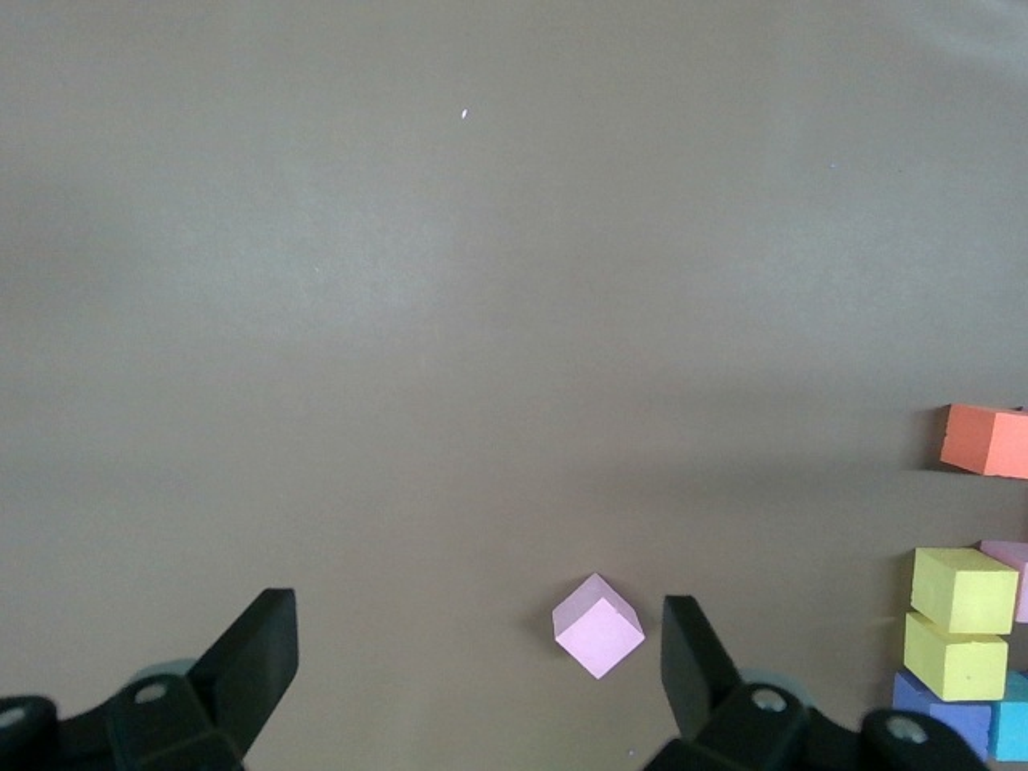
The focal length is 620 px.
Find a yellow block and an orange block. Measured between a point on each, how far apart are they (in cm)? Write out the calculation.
Yellow block: pixel (961, 667), depth ~ 59.4 cm
Orange block: pixel (987, 440), depth ~ 58.2 cm
Offset in the image plane ~ 21.9 cm
Depth offset = 59.4 - 58.2 = 1.2 cm
Straight-line distance = sqrt(offset in the image plane**2 + depth offset**2) = sqrt(21.9**2 + 1.2**2) = 21.9 cm
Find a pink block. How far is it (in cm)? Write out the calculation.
Pixel: (598, 627)
Opposite edges: (568, 596), (624, 658)
Apparent size = sqrt((624 - 568)**2 + (658 - 596)**2) = 84 px
Real size ~ 8.0 cm
Distance from the camera = focal length * real size / apparent size = 620 * 8.0 / 84 = 59.0 cm
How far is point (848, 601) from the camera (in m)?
0.652
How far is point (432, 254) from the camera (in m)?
0.613
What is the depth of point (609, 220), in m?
0.607
